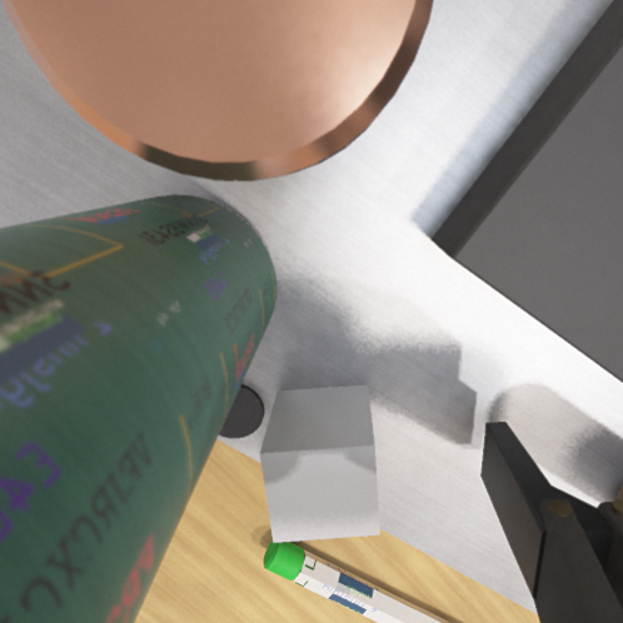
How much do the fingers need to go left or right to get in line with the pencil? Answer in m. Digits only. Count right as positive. +0.006
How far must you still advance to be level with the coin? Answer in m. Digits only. 0.007
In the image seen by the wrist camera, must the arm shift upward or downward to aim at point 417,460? down
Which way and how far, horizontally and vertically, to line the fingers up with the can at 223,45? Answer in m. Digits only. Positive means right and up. [-0.015, +0.113]
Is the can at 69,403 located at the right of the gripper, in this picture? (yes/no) No
